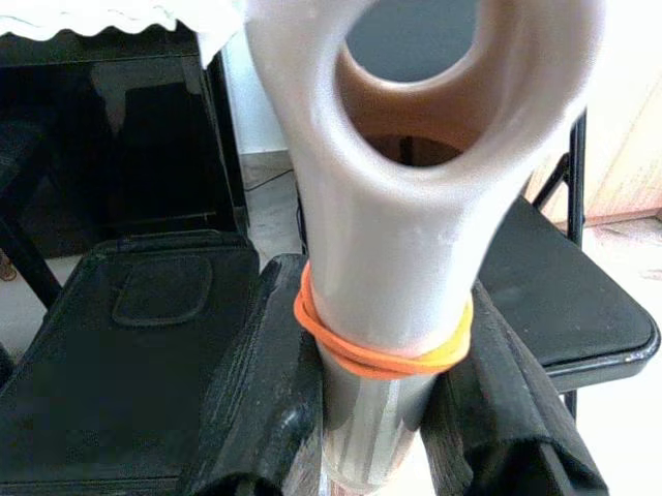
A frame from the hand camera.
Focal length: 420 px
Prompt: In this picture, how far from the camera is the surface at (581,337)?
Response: 49.4 centimeters

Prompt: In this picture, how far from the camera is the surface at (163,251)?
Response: 87.9 centimeters

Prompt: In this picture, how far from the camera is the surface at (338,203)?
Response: 6.0 centimeters

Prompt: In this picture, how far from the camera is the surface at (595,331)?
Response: 50.1 centimeters

